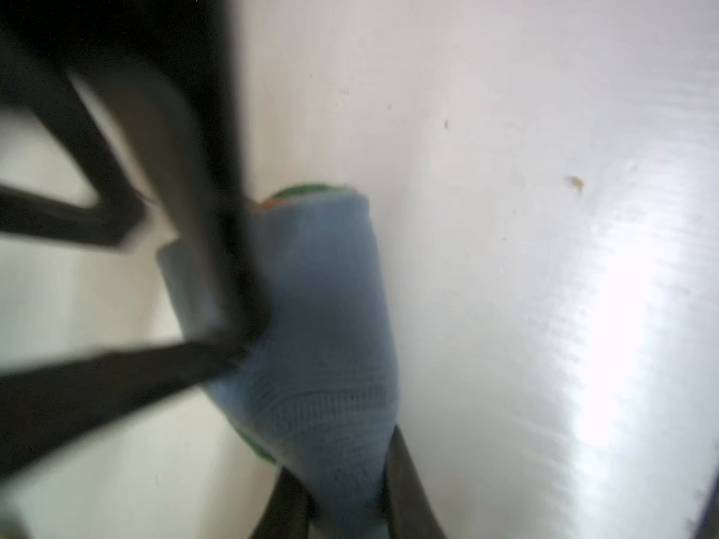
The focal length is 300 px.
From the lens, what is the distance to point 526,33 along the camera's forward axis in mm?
98

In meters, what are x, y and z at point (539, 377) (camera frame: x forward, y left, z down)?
(0.094, -0.055, 0.031)

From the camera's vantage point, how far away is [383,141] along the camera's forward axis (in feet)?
0.373

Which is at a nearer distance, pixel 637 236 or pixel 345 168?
pixel 637 236

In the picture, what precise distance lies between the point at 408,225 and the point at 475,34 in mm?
64

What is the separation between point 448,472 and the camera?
0.338ft

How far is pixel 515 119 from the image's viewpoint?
98 millimetres

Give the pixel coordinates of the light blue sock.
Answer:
(325, 303)

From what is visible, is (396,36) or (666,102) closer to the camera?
(666,102)

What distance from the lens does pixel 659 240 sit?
0.278 ft

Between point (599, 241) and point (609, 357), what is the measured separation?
0.031 m

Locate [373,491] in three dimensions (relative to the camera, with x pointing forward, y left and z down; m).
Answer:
(0.066, -0.003, 0.045)

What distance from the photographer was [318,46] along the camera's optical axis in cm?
12.5

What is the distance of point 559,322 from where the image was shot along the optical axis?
0.304 ft

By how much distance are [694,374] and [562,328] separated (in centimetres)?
3.0

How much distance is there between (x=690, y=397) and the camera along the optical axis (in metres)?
0.082
